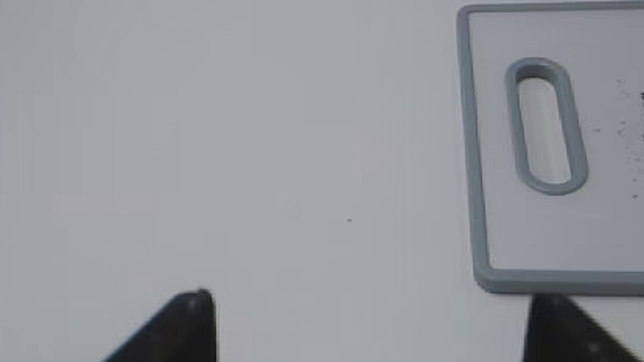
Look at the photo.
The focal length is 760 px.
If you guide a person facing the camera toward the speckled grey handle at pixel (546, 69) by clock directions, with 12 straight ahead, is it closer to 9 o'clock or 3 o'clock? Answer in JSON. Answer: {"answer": "9 o'clock"}
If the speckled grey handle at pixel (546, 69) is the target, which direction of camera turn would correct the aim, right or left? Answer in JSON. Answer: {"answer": "right"}
